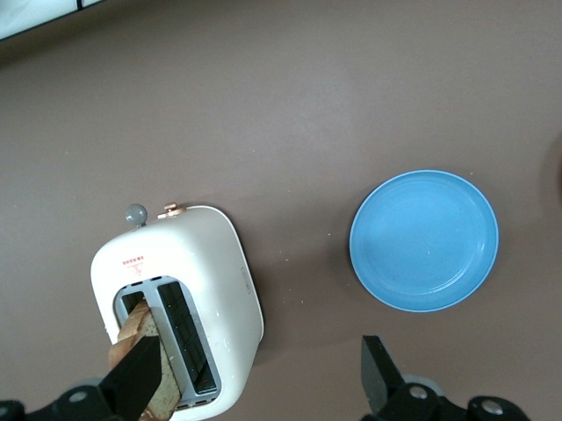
Input: Suppose a robot must pull the toaster, not push it, so it lines up with the image centre. Which side of the toaster should the gripper hold, left or right?
Output: Right.
Input: With pixel x increasing to the right, is the toaster's x-coordinate minus the image centre's x positive or negative?
Output: Negative.
